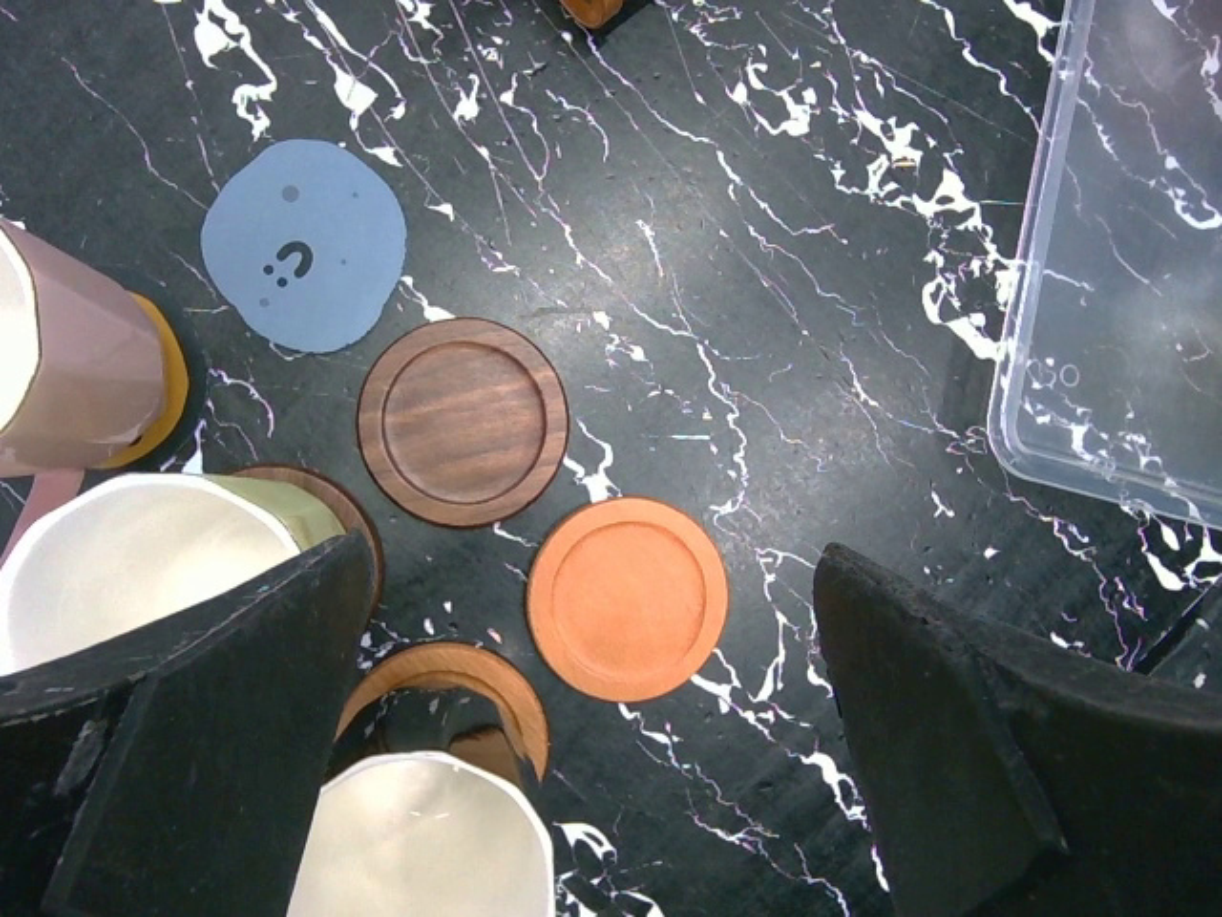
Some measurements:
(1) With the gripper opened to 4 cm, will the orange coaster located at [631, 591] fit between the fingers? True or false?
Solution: false
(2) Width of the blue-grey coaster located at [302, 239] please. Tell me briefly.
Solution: About 8.2 cm.
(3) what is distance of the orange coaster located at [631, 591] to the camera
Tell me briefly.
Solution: It's about 33.0 cm away.
